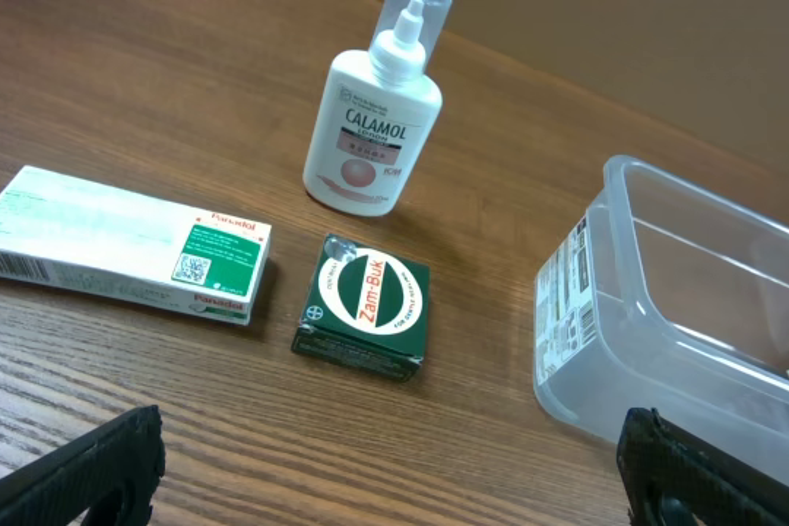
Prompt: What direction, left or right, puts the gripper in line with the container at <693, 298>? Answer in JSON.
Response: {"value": "right"}

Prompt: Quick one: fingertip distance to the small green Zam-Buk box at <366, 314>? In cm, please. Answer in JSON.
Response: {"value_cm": 13.8}

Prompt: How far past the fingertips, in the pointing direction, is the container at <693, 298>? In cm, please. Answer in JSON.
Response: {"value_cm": 21.1}

